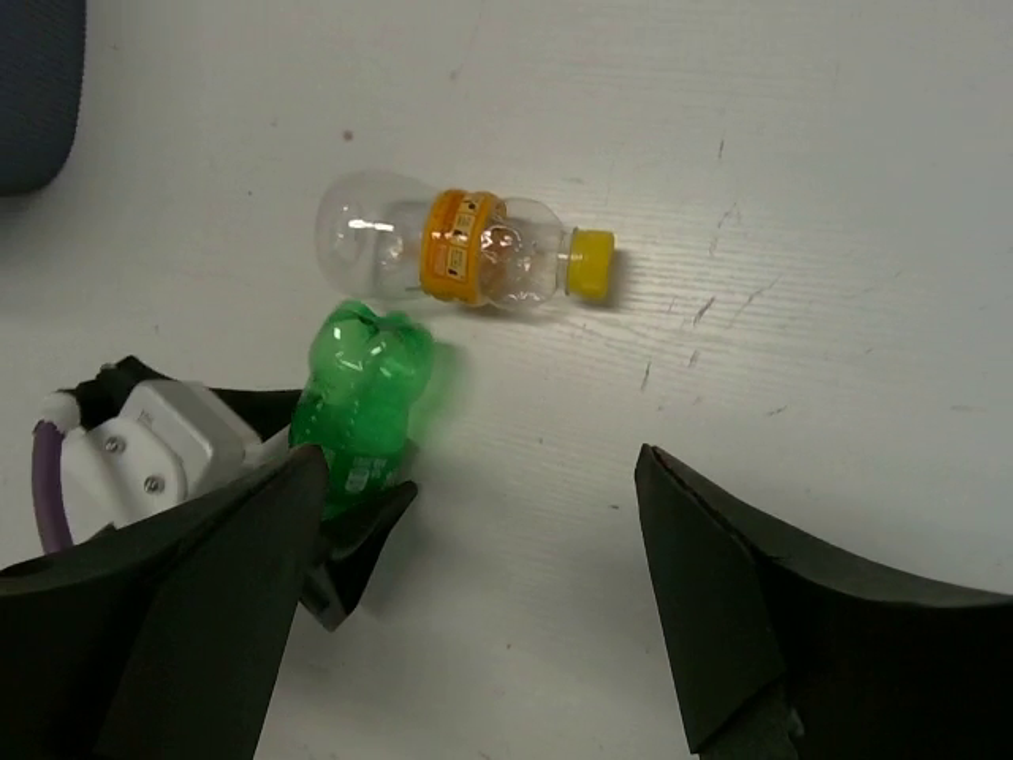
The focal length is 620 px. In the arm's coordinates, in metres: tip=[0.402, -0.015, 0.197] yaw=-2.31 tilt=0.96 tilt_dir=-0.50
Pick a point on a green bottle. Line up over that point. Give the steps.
Green bottle: pixel (371, 363)
Going straight down, the gripper lands at: (607, 434)
Offset right in the image: about -0.109 m
Offset up in the image: about 0.035 m
Image right, in the arm's axes = (cos(yaw), sin(yaw)) = (cos(-2.31), sin(-2.31)) = (-0.674, -0.739)
Image up, in the arm's axes = (-sin(yaw), cos(yaw)) = (0.739, -0.674)
Move = offset right * image right + offset up * image up = -0.109 * (-0.674, -0.739) + 0.035 * (0.739, -0.674) = (0.099, 0.057) m
Goal = tip + move = (0.402, -0.015) + (0.099, 0.057) = (0.501, 0.042) m
Length of the move = sqrt(0.099^2 + 0.057^2) = 0.114 m
Lined up to begin with (within 0.02 m)? 0.114 >= 0.02, so no
